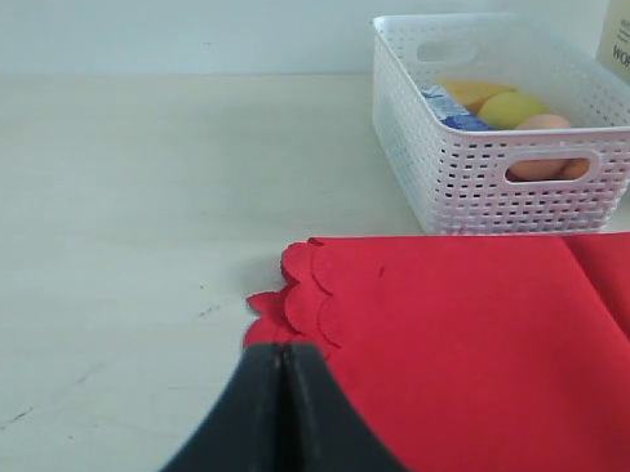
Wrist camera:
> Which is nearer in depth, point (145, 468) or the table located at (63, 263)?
It looks like point (145, 468) is nearer.
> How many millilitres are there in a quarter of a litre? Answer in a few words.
250 millilitres
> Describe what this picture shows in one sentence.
A dark gripper points over a pale tabletop with a red cloth that has a scalloped edge, and behind it sits a white perforated basket holding several items that look like fruit or eggs.
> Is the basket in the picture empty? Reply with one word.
No
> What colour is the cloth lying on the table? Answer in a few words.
Bright red
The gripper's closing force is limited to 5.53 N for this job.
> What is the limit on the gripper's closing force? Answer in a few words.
5.53 N
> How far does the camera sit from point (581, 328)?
The camera is 36.9 centimetres from point (581, 328).
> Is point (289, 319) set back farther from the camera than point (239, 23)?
no
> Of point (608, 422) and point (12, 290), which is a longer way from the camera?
Point (12, 290) is the more distant one.
